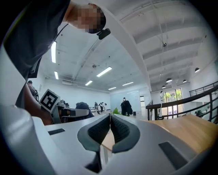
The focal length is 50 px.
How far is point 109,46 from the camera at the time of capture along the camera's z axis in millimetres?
2135

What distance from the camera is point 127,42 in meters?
0.754

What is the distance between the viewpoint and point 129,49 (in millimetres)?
928

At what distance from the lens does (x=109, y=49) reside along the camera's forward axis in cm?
229.0

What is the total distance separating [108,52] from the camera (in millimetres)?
2449
